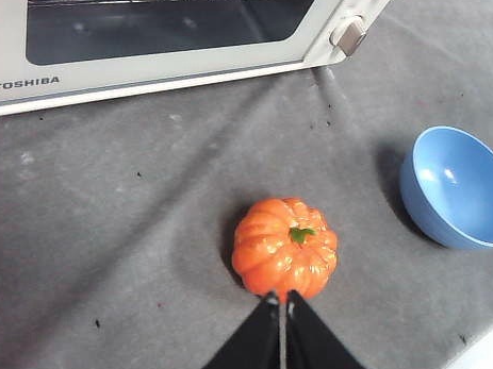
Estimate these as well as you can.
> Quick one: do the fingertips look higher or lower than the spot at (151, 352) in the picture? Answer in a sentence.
The fingertips are higher in the picture.
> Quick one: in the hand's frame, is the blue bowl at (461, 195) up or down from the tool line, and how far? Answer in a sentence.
The TCP, moving up or down in the gripper frame to center on the blue bowl at (461, 195), needs to go 12 centimeters down.
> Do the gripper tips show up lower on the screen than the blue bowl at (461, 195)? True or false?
True.
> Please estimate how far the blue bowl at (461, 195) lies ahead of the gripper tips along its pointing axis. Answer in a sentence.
Counting only the direction the gripper points, the blue bowl is ahead of the jaw tips by 38 centimeters.
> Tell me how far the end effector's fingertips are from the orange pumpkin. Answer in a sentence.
The orange pumpkin is located 22 centimeters from the end effector's fingertips.
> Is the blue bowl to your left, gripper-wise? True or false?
false
